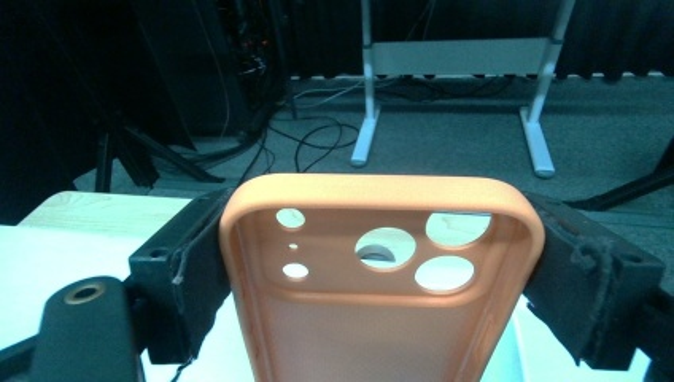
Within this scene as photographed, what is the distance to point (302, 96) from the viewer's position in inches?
81.03

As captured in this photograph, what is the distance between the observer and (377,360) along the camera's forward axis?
11.0 centimetres

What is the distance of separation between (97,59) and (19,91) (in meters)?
0.26

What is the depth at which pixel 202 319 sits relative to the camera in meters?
0.07

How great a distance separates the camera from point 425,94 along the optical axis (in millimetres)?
1926

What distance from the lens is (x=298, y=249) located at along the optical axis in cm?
8.8

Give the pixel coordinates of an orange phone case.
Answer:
(382, 269)

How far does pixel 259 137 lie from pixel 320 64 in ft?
2.21

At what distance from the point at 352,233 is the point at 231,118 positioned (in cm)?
167.4

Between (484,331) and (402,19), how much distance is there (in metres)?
1.88

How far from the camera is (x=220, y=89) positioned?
1499 millimetres

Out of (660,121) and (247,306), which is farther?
(660,121)

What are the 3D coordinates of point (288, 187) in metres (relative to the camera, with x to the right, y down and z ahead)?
(-0.011, -0.001, 0.076)

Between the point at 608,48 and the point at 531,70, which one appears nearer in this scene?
the point at 531,70

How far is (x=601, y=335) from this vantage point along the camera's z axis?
0.215 feet

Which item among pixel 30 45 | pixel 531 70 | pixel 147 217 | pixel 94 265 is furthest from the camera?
pixel 531 70

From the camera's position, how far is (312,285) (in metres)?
0.09

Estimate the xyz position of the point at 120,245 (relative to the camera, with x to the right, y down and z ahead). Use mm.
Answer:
(-280, 72, 445)
